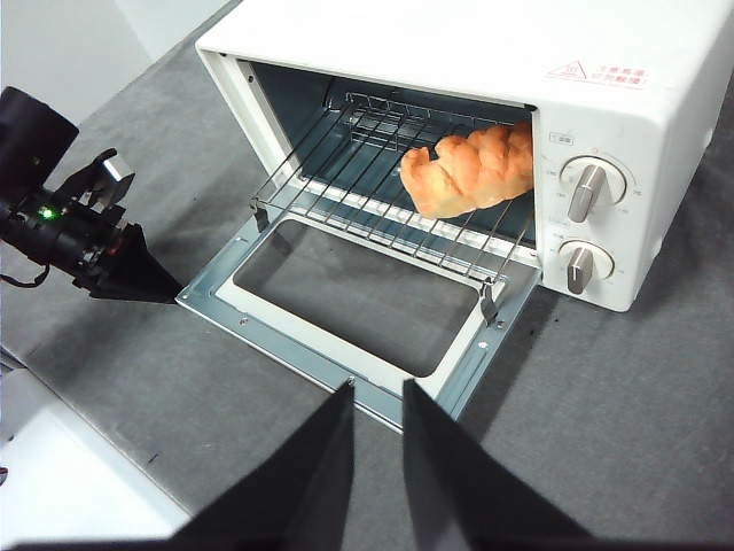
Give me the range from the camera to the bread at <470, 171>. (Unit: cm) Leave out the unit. 38.3
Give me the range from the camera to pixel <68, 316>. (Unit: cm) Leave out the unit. 56.9
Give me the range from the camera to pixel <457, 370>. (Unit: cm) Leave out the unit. 38.6
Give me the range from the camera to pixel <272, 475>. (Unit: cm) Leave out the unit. 8.0
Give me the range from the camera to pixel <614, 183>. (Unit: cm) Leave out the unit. 28.7
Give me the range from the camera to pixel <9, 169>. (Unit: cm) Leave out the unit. 39.9
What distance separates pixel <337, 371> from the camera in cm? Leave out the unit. 41.3
